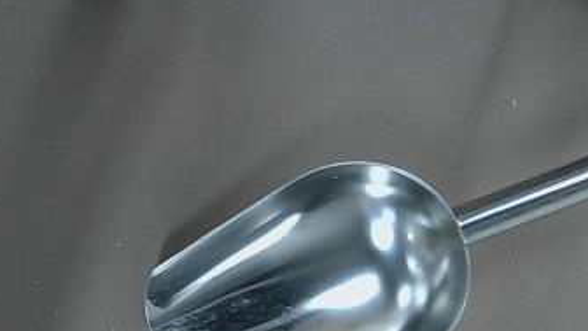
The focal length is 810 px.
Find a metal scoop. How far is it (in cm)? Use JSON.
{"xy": [319, 282], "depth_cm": 36.4}
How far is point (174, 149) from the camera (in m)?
0.388
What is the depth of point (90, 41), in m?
0.384
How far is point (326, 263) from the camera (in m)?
0.362
